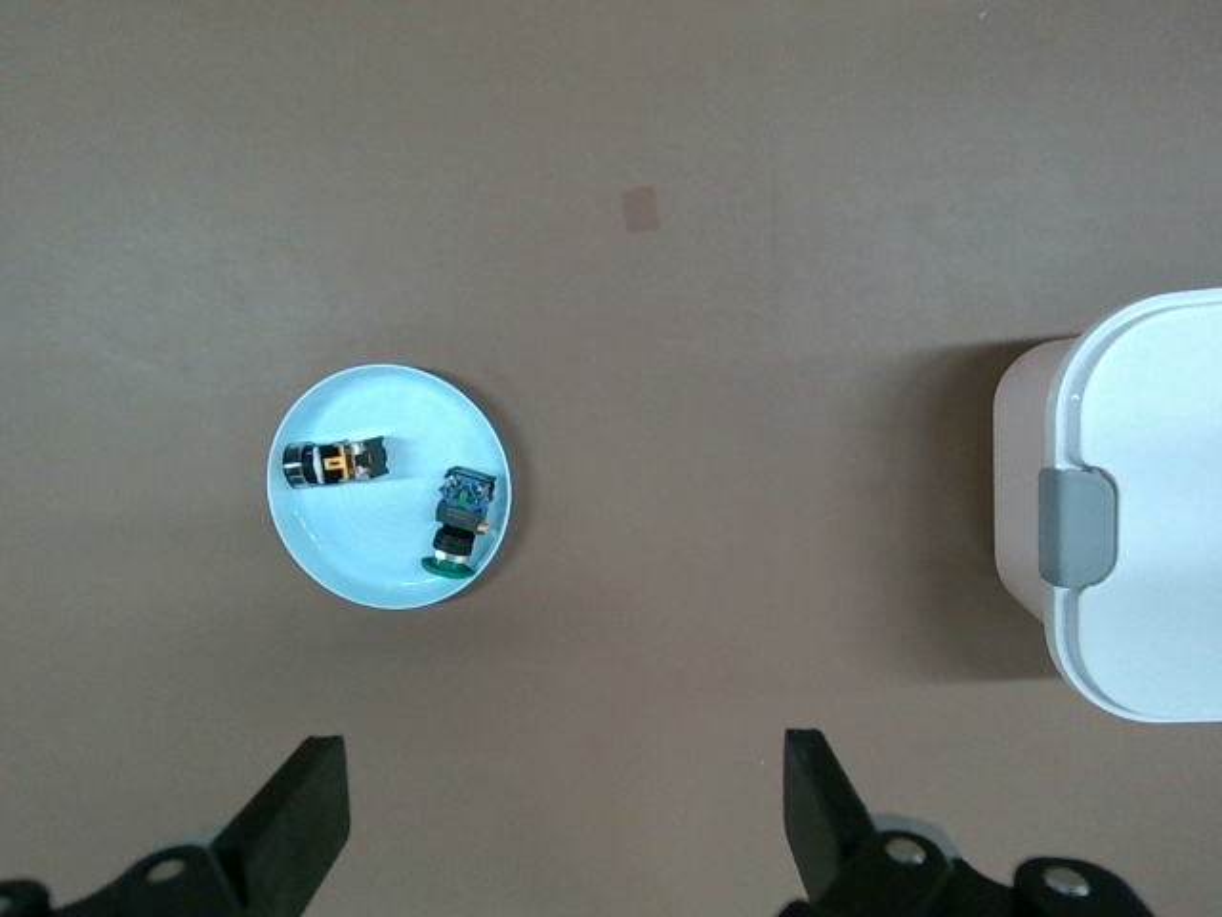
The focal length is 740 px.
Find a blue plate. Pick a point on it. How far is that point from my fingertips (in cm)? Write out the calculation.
Where the fingertips would meet: pixel (570, 746), depth ≈ 16.4 cm
Blue plate: pixel (358, 535), depth ≈ 57.6 cm
Ahead = object depth - fingertip depth = 57.6 - 16.4 = 41.2 cm
Right of the fingertips ≈ -19.2 cm
Down from the fingertips ≈ -0.9 cm
Straight-line distance = sqrt(ahead^2 + right^2 + down^2) = sqrt(41.2^2 + (-19.2)^2 + (-0.9)^2) = 45.5 cm
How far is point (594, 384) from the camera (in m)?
0.552
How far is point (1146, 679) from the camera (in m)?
0.401
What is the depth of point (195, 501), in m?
0.581
